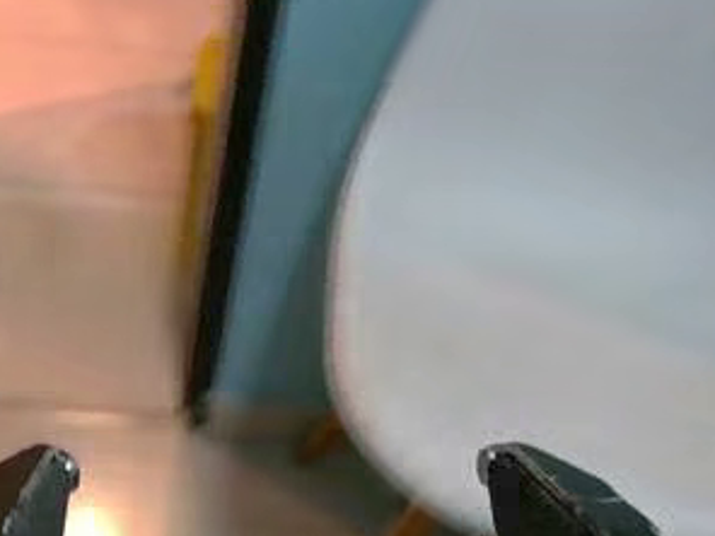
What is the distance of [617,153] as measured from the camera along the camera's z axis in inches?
34.89

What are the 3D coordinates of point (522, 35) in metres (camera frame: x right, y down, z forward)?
(0.129, -0.184, 0.849)

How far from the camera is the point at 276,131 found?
37.51 inches

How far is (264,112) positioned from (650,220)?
1.151 ft

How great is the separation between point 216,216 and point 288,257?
86mm

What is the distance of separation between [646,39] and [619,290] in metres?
0.201

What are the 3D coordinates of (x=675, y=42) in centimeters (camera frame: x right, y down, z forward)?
(24.9, -17.8, 86.4)

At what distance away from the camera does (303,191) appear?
99.2 cm

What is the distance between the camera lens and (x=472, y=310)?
80.7 cm

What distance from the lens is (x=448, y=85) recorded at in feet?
2.802

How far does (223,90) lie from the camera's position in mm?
1001

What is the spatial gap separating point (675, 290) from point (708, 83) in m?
0.169

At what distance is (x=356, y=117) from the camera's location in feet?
3.100

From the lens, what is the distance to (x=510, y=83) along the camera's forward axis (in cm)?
86.0

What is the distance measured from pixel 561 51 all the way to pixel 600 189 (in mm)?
120

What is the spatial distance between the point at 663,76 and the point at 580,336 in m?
0.227

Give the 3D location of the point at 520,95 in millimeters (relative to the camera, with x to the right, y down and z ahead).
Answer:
(130, -139, 864)

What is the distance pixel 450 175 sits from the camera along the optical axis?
34.18 inches
